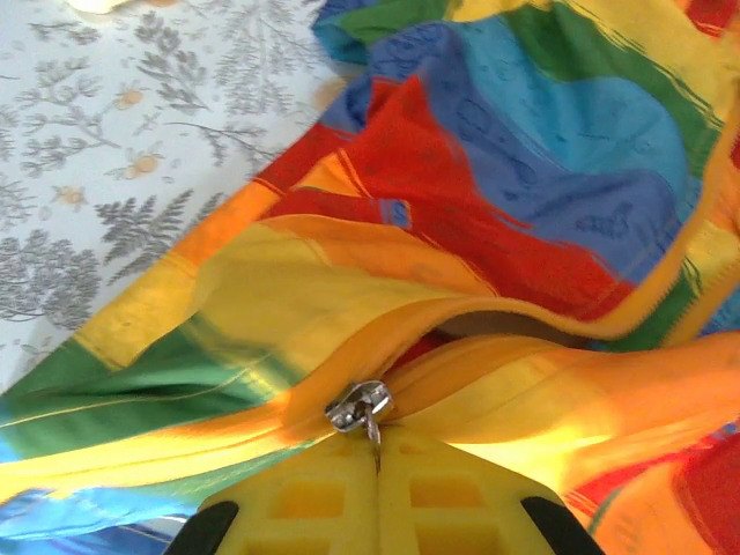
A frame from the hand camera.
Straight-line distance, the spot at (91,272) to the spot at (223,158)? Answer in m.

0.096 m

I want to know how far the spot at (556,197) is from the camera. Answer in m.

0.239 m

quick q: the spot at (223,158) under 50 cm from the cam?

yes

